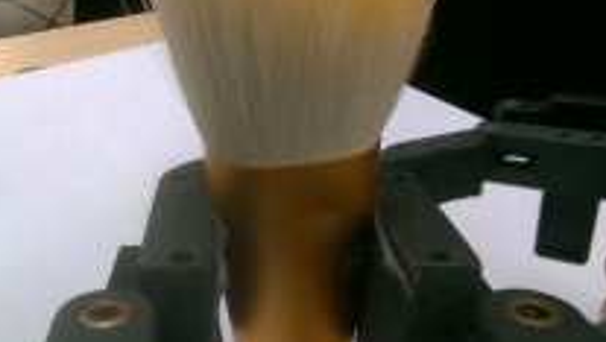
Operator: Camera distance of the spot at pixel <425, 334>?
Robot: Looks like 0.076 m.
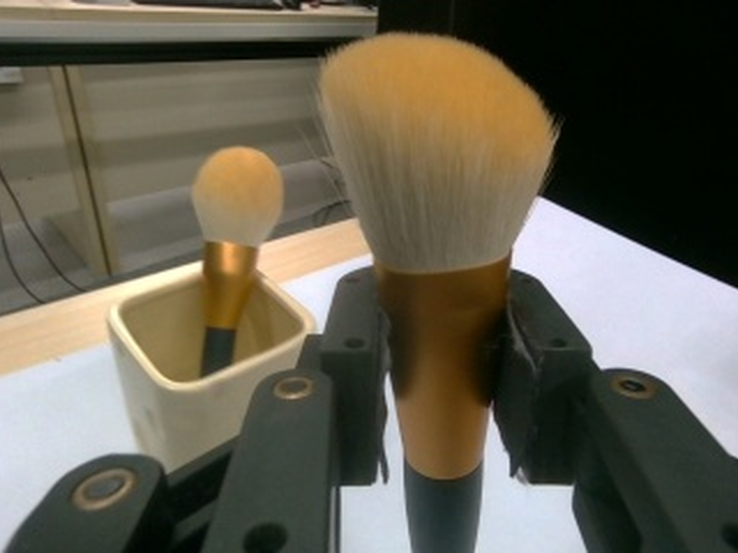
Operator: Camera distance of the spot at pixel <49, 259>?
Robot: Looks like 1.479 m.
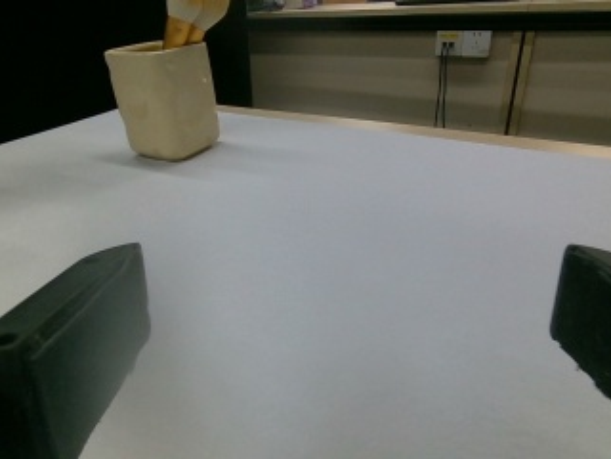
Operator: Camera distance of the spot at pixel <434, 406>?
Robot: Looks like 0.167 m.
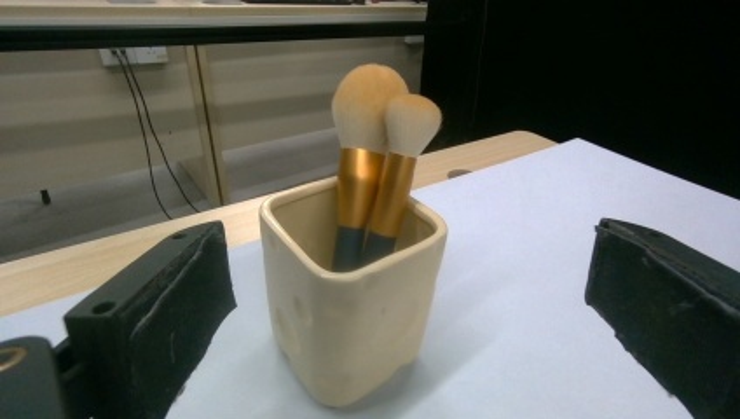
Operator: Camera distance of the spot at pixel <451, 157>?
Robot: Looks like 0.576 m.
